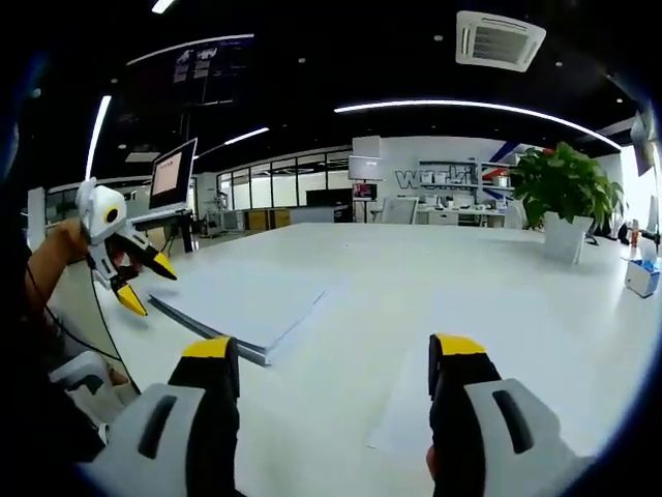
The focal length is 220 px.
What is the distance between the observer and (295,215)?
17.369 feet

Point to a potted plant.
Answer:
(564, 197)

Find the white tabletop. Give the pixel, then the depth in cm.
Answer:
[434,280], 34.8 cm

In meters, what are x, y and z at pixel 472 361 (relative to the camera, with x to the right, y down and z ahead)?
(0.060, 0.050, 0.069)

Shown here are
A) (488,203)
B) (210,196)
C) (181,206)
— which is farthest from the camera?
(210,196)

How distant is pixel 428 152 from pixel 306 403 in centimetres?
555.1

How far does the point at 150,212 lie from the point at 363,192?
9.407 feet

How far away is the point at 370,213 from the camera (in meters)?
3.204

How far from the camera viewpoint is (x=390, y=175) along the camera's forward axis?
5.121 m

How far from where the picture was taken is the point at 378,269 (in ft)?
1.411

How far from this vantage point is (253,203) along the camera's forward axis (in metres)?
5.761

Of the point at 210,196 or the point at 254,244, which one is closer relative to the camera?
the point at 254,244

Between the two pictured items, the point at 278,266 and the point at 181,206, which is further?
the point at 181,206

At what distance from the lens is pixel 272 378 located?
0.153 metres

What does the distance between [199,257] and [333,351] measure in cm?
56.2

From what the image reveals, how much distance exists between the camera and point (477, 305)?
24.1 centimetres

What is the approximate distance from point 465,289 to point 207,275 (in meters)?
0.462

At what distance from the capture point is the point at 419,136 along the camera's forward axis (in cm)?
456.0

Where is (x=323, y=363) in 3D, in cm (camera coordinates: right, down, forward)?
(-0.8, 10.5, 17.3)
